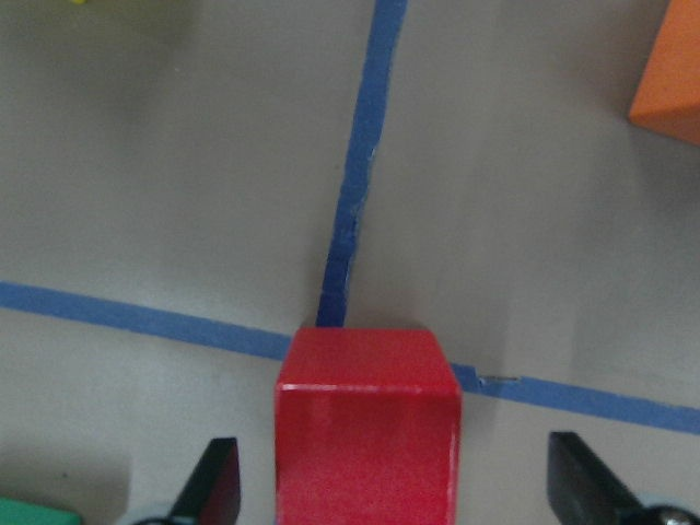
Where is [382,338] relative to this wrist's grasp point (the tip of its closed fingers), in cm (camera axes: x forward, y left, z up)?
(0.8, 0.2, 3.3)

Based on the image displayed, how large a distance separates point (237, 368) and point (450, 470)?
8.6 centimetres

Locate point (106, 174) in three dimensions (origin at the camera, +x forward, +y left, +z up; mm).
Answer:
(174, 84, 31)

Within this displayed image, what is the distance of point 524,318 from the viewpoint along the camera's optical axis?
177 mm

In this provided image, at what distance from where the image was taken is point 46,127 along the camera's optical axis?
0.17 m

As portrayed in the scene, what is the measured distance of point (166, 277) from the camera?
0.18 meters

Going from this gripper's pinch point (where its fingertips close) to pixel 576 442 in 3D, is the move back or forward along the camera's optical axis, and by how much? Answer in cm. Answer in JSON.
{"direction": "back", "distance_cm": 2.4}

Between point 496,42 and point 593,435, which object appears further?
point 593,435

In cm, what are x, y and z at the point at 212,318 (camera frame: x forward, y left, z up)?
(18.1, 4.9, -1.9)

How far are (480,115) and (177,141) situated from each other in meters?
0.10

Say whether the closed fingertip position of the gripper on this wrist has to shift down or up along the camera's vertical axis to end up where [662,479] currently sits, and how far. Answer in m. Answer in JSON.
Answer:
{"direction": "down", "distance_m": 0.022}

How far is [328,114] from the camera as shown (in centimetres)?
16.8

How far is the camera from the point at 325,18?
0.16m

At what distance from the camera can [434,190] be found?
171mm

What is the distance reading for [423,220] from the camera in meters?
0.17

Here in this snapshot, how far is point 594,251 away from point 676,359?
0.05m

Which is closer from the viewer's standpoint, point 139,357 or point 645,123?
point 645,123

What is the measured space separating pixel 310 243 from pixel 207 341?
51mm

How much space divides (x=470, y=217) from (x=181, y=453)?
0.447ft

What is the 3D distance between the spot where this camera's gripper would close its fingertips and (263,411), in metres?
0.05

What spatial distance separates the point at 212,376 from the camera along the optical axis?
0.18 m

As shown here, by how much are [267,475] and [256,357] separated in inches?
1.81

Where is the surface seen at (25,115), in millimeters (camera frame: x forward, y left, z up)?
(170, 110, 50)

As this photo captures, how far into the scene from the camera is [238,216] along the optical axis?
17.4 cm
